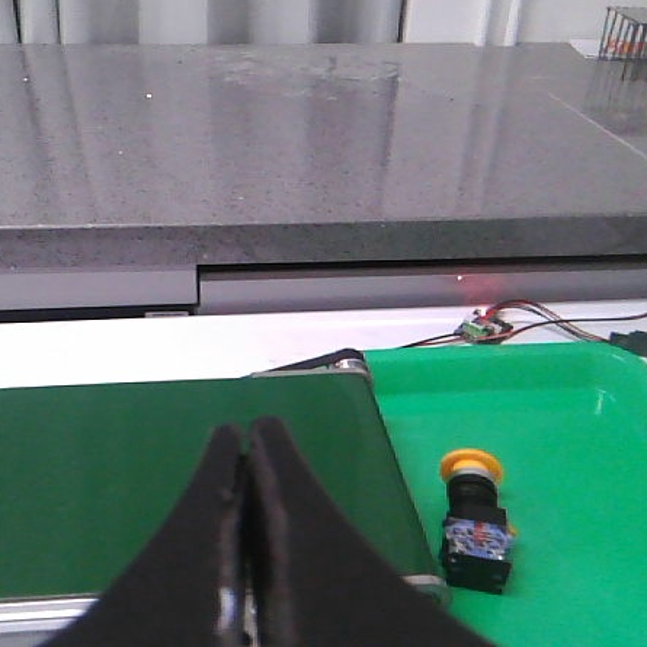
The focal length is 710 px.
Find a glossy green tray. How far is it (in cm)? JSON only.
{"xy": [605, 457], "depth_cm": 48.5}
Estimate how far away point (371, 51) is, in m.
1.110
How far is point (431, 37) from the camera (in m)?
1.152
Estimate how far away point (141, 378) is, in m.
0.557
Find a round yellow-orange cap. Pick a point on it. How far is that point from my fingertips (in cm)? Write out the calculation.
Where the fingertips would meet: at (255, 476), depth ≈ 11.7 cm
Round yellow-orange cap: at (460, 458), depth ≈ 44.4 cm
Forward = object depth − fingertip depth = 44.4 − 11.7 = 32.7 cm
Right of the fingertips ≈ 12.9 cm
Down from the fingertips ≈ 7.8 cm
Straight-line distance = √(forward² + right² + down²) = √(32.7² + 12.9² + 7.8²) = 36.0 cm
